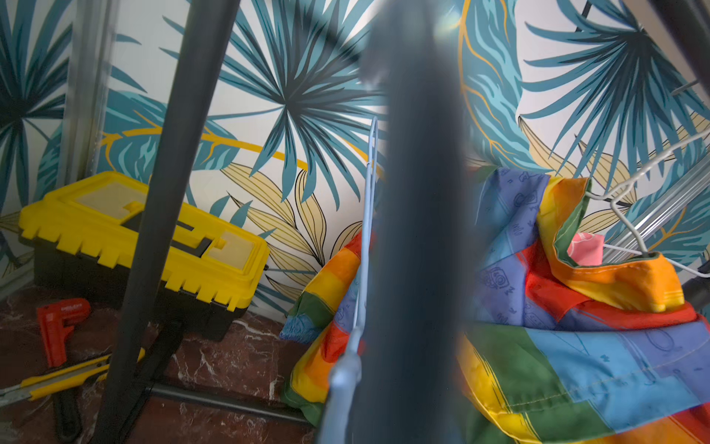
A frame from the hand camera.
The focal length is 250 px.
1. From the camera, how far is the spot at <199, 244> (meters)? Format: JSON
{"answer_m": 0.475}
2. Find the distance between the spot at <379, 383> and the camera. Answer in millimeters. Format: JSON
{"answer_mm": 107}
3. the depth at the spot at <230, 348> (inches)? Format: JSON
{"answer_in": 21.2}
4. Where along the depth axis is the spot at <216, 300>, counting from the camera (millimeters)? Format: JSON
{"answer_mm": 450}
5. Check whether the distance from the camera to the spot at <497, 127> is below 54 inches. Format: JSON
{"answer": true}
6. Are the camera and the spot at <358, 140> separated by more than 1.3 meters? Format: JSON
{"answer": false}
